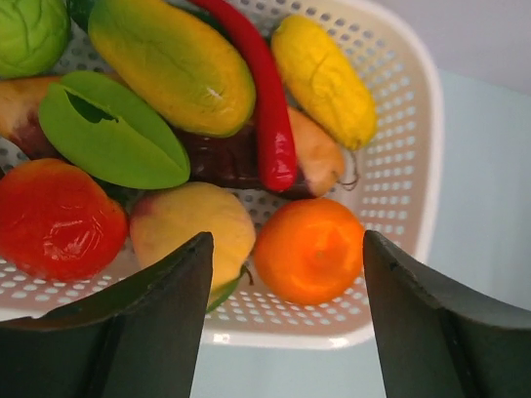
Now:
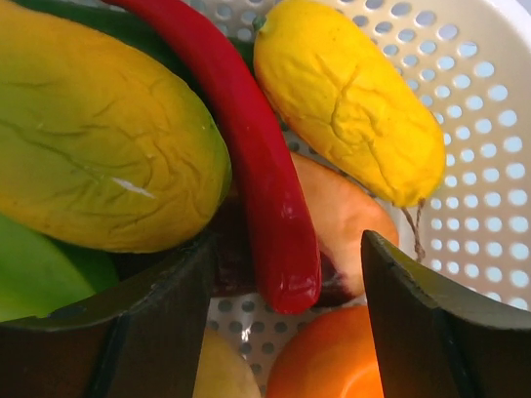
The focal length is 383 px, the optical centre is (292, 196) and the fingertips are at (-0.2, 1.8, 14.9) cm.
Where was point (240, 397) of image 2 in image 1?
[246, 221]
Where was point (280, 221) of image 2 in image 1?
[276, 132]
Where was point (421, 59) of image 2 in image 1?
[366, 59]
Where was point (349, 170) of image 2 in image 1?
[318, 117]
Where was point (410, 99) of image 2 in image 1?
[354, 78]
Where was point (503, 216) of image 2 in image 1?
[403, 152]
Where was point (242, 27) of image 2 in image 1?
[264, 28]
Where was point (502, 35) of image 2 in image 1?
[405, 49]
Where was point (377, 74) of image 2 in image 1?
[336, 60]
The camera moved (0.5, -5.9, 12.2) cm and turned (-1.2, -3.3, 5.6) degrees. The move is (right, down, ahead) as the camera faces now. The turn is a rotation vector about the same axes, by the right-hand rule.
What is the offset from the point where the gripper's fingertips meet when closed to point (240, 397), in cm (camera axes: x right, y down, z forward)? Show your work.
In image 1: (246, 221)
Lens distortion: small
Corrected for the turn = (246, 221) rotated by (1.2, 3.3, -5.6) degrees = (271, 216)
Parallax in y = 216 - 397 = -181 px
Pixels from centre = 216 - 196 = 20 px
Depth = (focal length * move down - pixels from centre * move ahead) / parallax = (383 * (-5.9) - 20 * 12.2) / (-181) = (-2259.7 - 244) / (-181) = -2503.7 / (-181) = 13.8 cm
Right of the camera = (x - centre x) * depth / focal length = (240 - 292) * 13.8 / 383 = -1.9 cm
Down from the camera = (y - centre y) * depth / focal length = (397 - 196) * 13.8 / 383 = 7.2 cm
From the fingertips = (right, down, depth) - fingertips = (-1.9, 7.2, 13.8) - (-0.2, 1.8, 14.9) = (-1.7, 5.4, -1.1) cm
Would closing now pinch that exact spot? no
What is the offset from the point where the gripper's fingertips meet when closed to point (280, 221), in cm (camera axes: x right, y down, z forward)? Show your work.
In image 1: (276, 132)
Lens distortion: small
Corrected for the turn = (276, 132) rotated by (1.2, 3.3, -5.6) degrees = (291, 125)
Parallax in y = 125 - 221 = -96 px
Pixels from centre = 125 - 196 = -71 px
Depth = (focal length * move down - pixels from centre * move ahead) / parallax = (383 * (-5.9) - (-71) * 12.2) / (-96) = (-2259.7 - (-866.2)) / (-96) = -1393.5 / (-96) = 14.5 cm
Right of the camera = (x - centre x) * depth / focal length = (280 - 292) * 14.5 / 383 = -0.5 cm
Down from the camera = (y - centre y) * depth / focal length = (221 - 196) * 14.5 / 383 = 0.9 cm
From the fingertips = (right, down, depth) - fingertips = (-0.5, 0.9, 14.5) - (-0.2, 1.8, 14.9) = (-0.3, -0.9, -0.4) cm
Would closing now pinch that exact spot? yes
